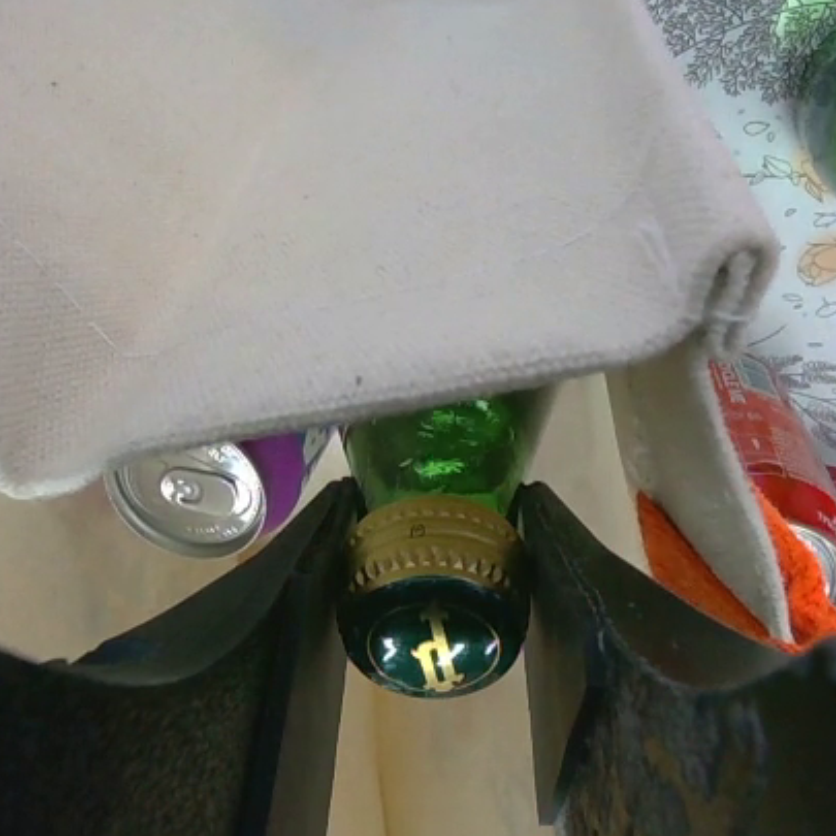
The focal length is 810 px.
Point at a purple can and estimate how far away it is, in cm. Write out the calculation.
Pixel: (201, 500)
Edges: (120, 514), (302, 488)
Size in pixels = sqrt((302 - 120)^2 + (514 - 488)^2) = 184 px
Actual size: about 6.0 cm
Distance = focal length * actual size / size in pixels = 810 * 6.0 / 184 = 26.4 cm
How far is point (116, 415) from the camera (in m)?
0.091
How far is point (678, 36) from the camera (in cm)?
28.3
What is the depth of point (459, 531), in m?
0.118
